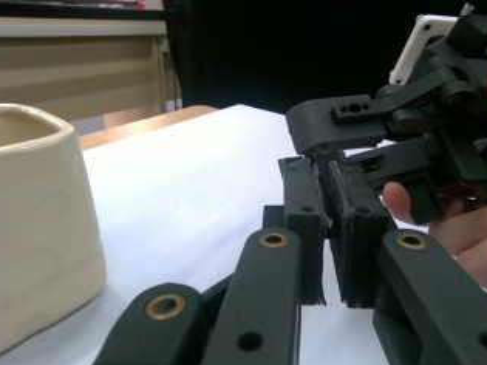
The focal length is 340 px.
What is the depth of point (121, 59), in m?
1.57
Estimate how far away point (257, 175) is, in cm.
38.2
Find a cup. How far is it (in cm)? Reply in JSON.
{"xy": [22, 225], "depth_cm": 15.5}
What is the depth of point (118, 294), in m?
0.22
